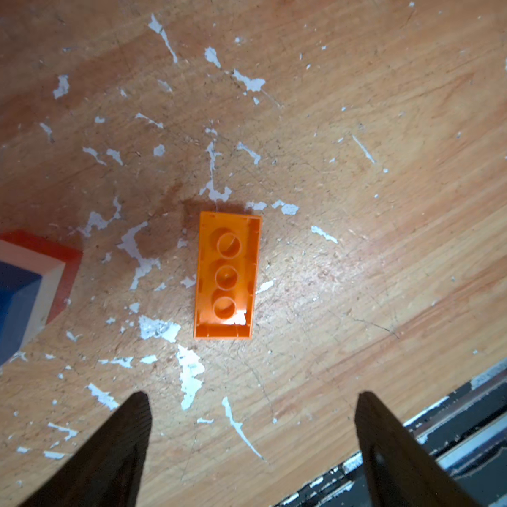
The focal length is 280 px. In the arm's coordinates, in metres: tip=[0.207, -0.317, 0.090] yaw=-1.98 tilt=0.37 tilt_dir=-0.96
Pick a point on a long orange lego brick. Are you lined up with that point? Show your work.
Long orange lego brick: at (224, 273)
Where the gripper would land: (228, 325)
Offset right in the image ≈ -0.001 m
Offset up in the image ≈ 0.028 m
Image right, in the arm's axes = (cos(yaw), sin(yaw)) = (cos(-1.98), sin(-1.98)) = (-0.398, -0.917)
Image up, in the arm's axes = (-sin(yaw), cos(yaw)) = (0.917, -0.398)
Move = offset right × image right + offset up × image up = -0.001 × (-0.398, -0.917) + 0.028 × (0.917, -0.398) = (0.026, -0.010) m
Target = tip + move = (0.207, -0.317) + (0.026, -0.010) = (0.233, -0.327) m
Distance to move = √(0.026² + (-0.010)²) = 0.028 m
Lined up (within 0.02 m)? 0.028 ≥ 0.02, so no
